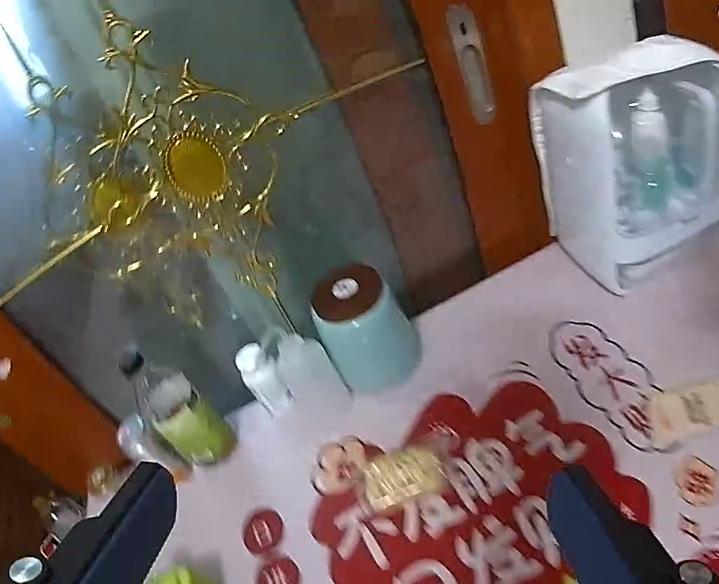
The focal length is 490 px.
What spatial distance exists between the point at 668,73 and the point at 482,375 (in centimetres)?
44.4

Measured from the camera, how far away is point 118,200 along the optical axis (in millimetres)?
506

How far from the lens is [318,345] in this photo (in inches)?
22.58

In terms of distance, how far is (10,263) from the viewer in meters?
0.481

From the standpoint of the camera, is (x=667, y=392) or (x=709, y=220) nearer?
(x=667, y=392)

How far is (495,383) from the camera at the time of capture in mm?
570

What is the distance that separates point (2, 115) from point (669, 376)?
80.0cm

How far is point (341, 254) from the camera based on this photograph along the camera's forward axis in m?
0.665

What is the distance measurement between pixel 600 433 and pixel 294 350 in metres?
0.358

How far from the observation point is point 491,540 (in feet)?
1.413

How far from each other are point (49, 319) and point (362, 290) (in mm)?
402

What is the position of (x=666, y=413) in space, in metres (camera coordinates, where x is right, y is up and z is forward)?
(0.334, -0.125, 0.445)

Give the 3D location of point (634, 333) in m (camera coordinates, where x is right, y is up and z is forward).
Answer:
(0.345, -0.046, 0.546)

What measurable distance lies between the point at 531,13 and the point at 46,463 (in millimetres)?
960

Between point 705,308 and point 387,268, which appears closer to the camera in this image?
point 705,308

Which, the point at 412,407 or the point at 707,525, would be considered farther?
the point at 412,407

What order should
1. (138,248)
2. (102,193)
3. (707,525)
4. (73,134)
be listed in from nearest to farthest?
(707,525) → (73,134) → (102,193) → (138,248)

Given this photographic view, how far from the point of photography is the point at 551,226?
0.676 metres

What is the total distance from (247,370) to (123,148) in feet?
1.002

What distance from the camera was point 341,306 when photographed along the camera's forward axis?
0.563m

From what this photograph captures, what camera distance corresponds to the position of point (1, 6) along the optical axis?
336 millimetres

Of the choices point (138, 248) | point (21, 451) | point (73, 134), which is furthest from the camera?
point (21, 451)

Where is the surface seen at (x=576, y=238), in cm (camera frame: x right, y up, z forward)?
(28.8, 7.5, 60.8)
